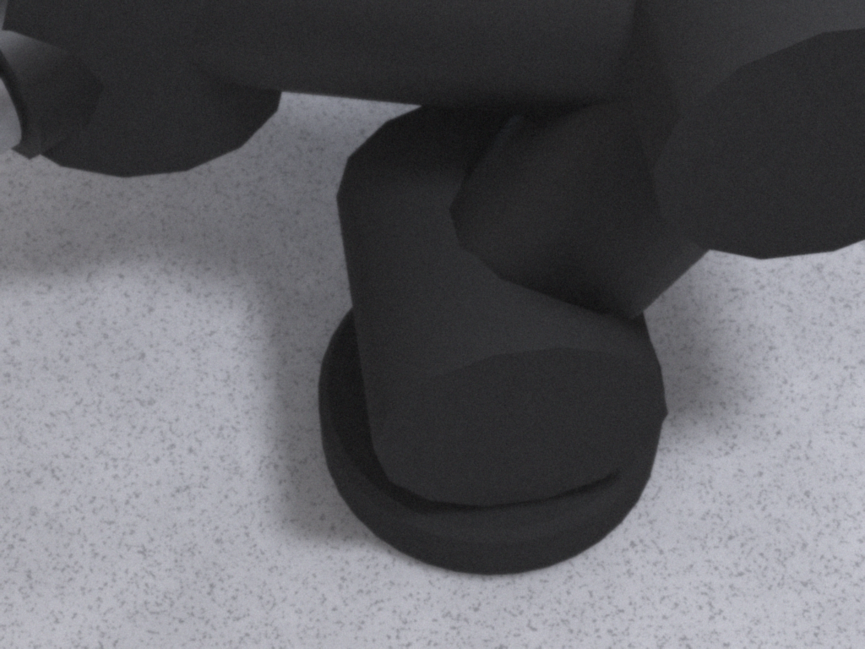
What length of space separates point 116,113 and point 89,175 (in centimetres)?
18.7

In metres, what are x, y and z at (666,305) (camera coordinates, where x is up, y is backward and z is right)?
(0.008, -0.791, 0.102)

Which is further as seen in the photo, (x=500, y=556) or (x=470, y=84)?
(x=500, y=556)

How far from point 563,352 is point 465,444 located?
6.2 cm

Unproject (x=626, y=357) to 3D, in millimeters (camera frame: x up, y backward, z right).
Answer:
(-11, -617, 66)

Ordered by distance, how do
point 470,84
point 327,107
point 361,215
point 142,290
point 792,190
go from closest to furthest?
point 792,190 → point 470,84 → point 361,215 → point 142,290 → point 327,107

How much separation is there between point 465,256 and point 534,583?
0.156 metres

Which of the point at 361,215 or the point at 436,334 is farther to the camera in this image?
the point at 361,215

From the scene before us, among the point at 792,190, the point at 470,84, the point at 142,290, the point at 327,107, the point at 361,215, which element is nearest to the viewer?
the point at 792,190

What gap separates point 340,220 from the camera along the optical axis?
2.289ft

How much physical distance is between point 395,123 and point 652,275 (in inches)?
4.79

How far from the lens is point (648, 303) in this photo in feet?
2.066

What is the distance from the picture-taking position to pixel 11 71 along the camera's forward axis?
61.4cm

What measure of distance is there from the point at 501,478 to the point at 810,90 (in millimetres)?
218

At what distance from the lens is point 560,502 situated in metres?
0.696

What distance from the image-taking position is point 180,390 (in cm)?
76.6

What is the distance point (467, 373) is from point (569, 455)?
7.5 cm

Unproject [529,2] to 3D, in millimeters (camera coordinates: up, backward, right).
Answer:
(100, -563, 30)

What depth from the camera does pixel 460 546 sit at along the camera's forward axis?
69.5 cm

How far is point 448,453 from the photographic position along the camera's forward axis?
2.139 feet

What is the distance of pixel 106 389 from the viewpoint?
76.6 cm

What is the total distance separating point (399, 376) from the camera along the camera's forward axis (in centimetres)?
62.4
